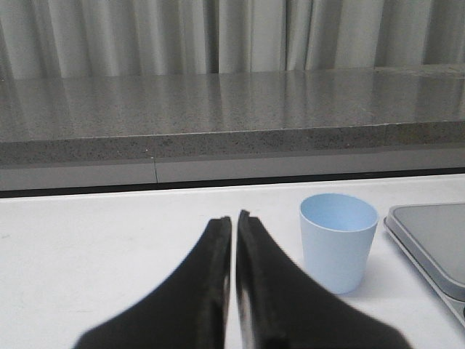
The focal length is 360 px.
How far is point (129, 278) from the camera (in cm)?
39.2
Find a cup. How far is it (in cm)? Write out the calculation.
Position in the image: (338, 241)
Opposite edges: (301, 234), (369, 251)
Apparent size = √((369 − 301)² + (251 − 234)²) = 70 px
Real size ≈ 6.5 cm
Distance from the camera = focal length × real size ÷ apparent size = 360 × 6.5 ÷ 70 = 33.4 cm
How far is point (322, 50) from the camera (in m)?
1.150
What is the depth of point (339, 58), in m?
1.209
